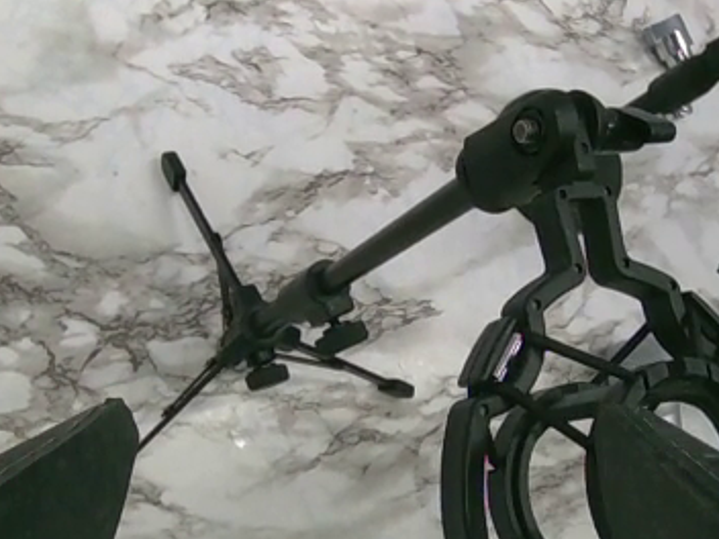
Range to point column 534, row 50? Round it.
About 24 inches from the camera.
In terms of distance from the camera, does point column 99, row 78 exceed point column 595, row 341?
Nope.
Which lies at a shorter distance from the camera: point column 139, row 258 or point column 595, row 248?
That's point column 595, row 248.
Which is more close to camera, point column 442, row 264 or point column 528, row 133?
That would be point column 528, row 133.
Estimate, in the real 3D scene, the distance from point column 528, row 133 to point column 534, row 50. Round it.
My estimate is 18 inches.
